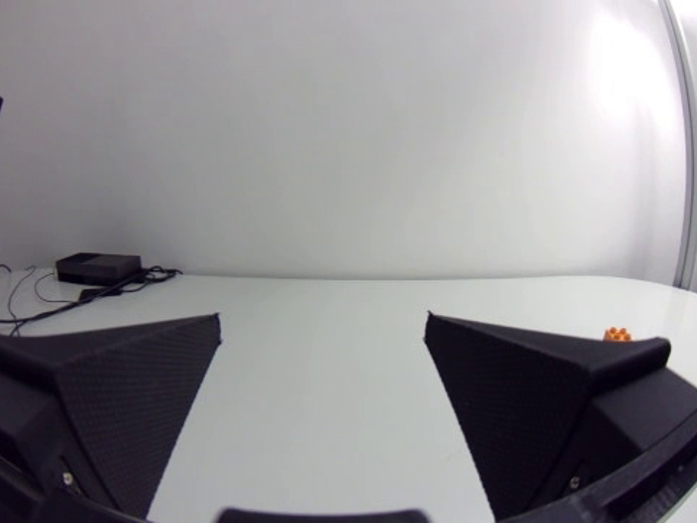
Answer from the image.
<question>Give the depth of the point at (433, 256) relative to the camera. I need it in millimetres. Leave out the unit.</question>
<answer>803</answer>
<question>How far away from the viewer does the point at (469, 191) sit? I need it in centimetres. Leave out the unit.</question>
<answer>76.2</answer>
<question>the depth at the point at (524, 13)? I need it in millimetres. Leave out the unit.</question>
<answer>623</answer>
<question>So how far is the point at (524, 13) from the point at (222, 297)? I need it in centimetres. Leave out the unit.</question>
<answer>107.5</answer>
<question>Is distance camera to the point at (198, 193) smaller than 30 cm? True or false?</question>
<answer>false</answer>
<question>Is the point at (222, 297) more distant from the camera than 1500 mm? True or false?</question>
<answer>false</answer>
